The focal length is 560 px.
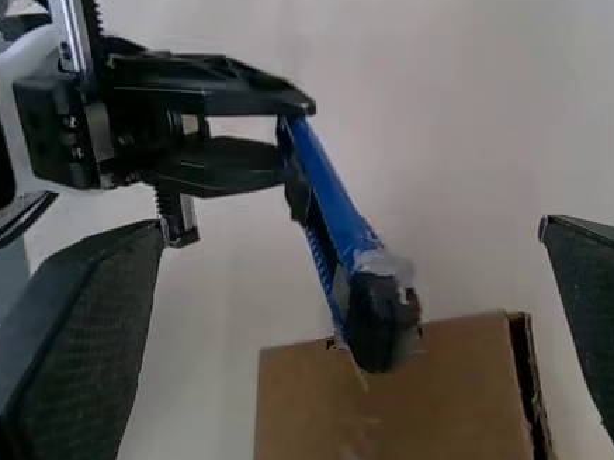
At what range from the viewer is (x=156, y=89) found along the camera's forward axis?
174 millimetres

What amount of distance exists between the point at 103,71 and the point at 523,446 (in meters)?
0.164

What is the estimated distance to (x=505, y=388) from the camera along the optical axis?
150 millimetres

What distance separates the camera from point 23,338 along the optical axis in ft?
0.209

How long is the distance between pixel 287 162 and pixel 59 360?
110mm

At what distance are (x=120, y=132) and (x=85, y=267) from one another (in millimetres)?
123

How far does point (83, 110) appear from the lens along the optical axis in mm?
174

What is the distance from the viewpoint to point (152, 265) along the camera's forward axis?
0.099m

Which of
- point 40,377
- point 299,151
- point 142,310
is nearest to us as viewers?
point 40,377

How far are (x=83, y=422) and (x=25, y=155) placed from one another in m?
0.139

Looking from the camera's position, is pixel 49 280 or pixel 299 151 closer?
pixel 49 280

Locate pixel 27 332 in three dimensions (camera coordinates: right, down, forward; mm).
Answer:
(-31, 11, 64)

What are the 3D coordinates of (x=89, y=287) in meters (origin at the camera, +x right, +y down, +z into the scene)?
(-0.027, 0.007, 0.072)

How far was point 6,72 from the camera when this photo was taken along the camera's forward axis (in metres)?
0.175

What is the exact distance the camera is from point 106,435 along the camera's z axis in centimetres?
7.7

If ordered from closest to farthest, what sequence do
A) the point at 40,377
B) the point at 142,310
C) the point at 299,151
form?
the point at 40,377, the point at 142,310, the point at 299,151

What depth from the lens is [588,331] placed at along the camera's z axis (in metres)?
0.086

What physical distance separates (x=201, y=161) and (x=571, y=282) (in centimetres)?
11.9

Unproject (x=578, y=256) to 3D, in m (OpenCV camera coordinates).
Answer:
(0.044, 0.004, 0.089)

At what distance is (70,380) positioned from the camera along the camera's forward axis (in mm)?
67

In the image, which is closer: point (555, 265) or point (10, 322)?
point (10, 322)

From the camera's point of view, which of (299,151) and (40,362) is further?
(299,151)
